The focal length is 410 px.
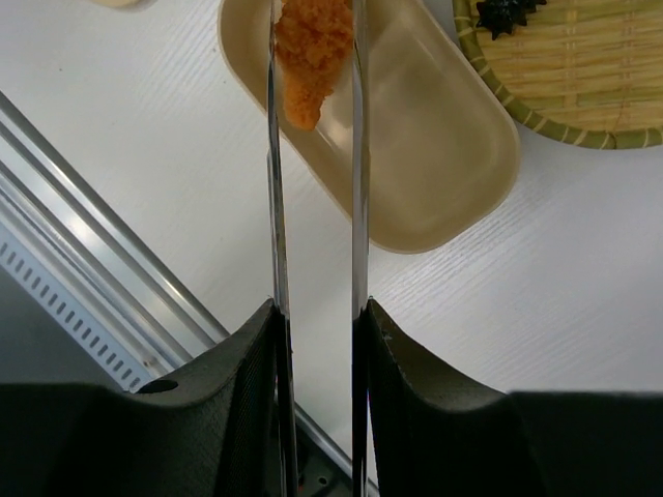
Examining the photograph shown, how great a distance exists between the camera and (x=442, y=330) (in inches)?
11.60

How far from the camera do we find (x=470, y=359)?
0.970 feet

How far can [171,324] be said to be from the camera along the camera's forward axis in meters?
0.355

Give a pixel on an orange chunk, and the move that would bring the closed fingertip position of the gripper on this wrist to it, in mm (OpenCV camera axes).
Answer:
(309, 53), offset (-7, -119, 52)

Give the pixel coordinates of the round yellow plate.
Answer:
(580,72)

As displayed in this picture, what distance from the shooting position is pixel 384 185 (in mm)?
271

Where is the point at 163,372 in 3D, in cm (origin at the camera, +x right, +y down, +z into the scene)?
(-15.4, 11.0, 37.0)

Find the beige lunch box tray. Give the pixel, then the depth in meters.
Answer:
[435, 155], 0.257 meters

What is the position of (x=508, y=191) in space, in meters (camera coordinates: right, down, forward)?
(0.094, -0.032, 0.214)

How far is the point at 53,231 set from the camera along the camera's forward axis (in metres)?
0.356

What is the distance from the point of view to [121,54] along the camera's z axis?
293mm

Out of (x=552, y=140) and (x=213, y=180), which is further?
(x=213, y=180)

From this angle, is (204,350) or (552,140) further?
(204,350)

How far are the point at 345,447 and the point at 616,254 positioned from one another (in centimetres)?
25.6

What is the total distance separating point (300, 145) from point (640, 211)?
20.7 cm

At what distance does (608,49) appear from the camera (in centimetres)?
21.2

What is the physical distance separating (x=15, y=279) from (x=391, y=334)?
1.378 ft

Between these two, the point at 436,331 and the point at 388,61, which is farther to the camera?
the point at 436,331

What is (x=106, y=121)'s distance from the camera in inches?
12.30

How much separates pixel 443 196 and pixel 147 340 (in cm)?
28.5
